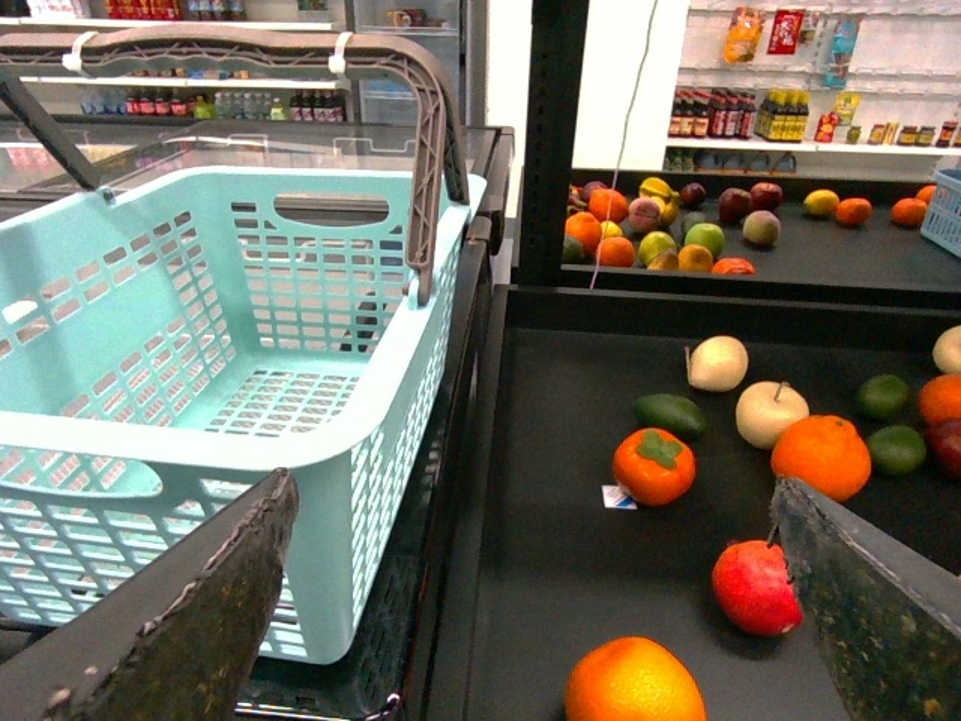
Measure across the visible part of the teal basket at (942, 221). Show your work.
Physical span ~ 17.9 cm
Edge pixels: (940, 171), (940, 245)
Span in the image = 245 - 171 = 74 px
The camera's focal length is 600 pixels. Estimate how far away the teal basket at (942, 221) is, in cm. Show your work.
Distance from the camera = focal length * physical span / span in the image = 600 * 17.9 / 74 = 145.1 cm
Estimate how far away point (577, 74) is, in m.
0.842
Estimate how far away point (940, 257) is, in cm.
137.1
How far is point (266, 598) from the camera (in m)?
0.091
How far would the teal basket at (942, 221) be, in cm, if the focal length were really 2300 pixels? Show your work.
Distance from the camera = focal length * physical span / span in the image = 2300 * 17.9 / 74 = 556.4 cm
